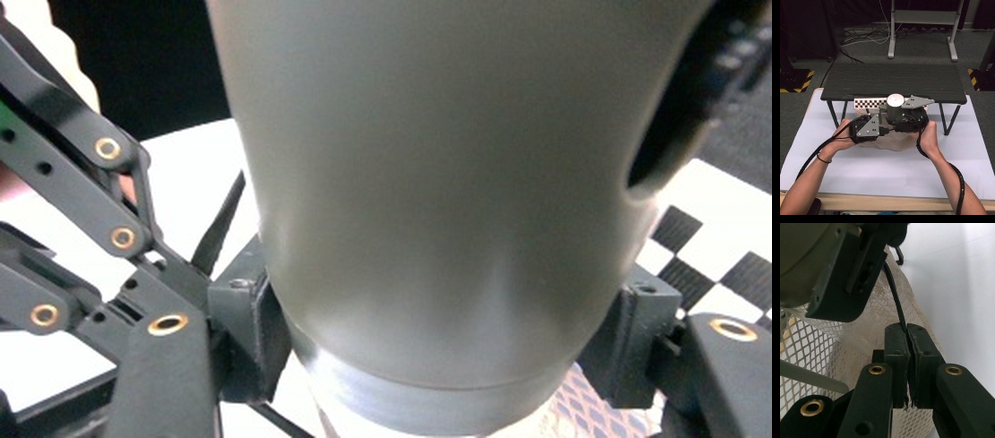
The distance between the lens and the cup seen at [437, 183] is 4 cm.
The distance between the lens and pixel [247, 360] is 7 cm.
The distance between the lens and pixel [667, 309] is 7 cm.
